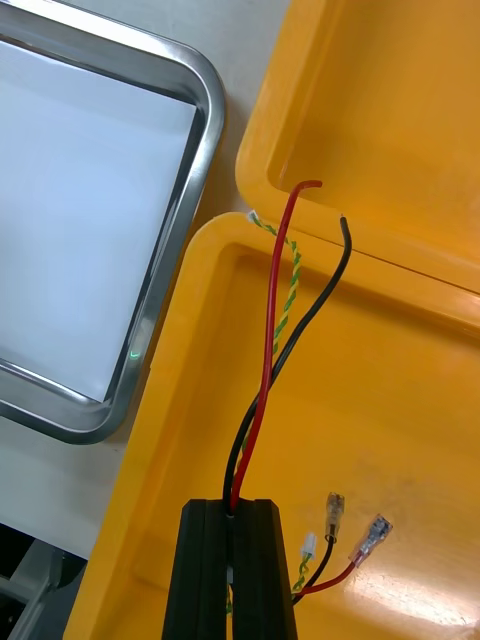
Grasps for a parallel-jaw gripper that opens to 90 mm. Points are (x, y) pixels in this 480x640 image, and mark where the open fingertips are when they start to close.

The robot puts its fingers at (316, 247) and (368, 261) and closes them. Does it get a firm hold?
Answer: Yes

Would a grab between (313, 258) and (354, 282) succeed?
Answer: Yes

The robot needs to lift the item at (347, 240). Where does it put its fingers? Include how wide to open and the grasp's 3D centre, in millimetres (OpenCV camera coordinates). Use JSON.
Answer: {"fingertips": [[315, 243], [371, 259]], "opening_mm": 28, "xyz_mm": [54, -33, 189]}

